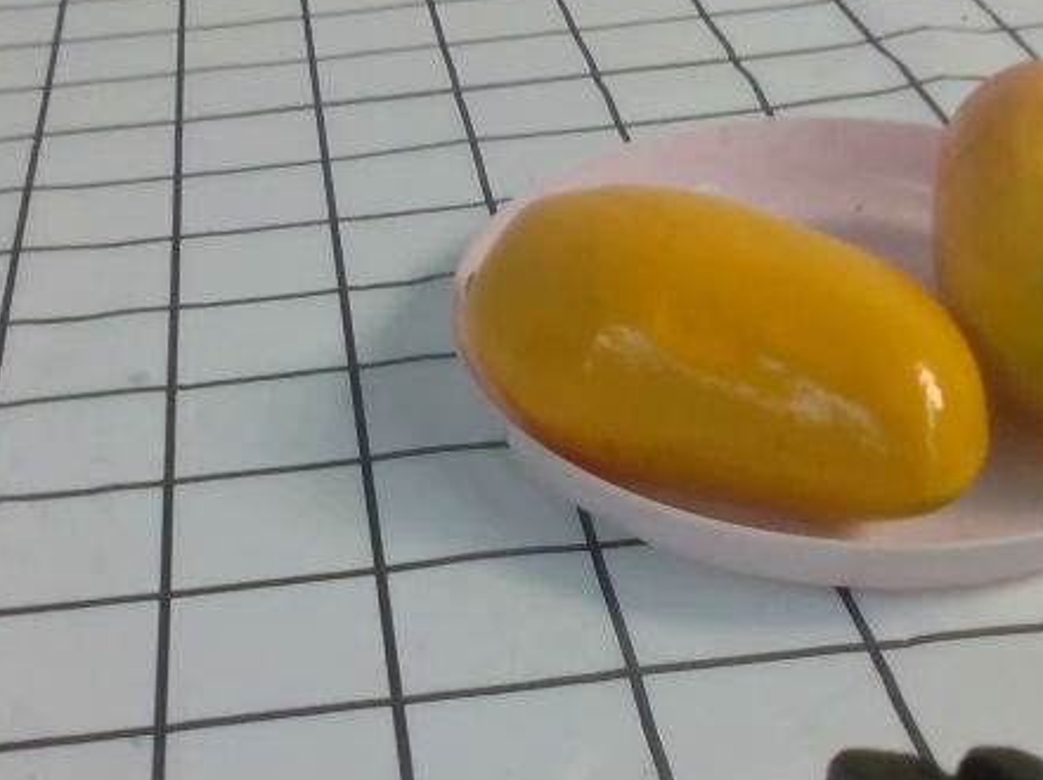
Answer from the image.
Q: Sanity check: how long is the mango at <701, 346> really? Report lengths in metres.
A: approx. 0.115 m
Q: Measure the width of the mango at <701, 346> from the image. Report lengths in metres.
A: approx. 0.064 m
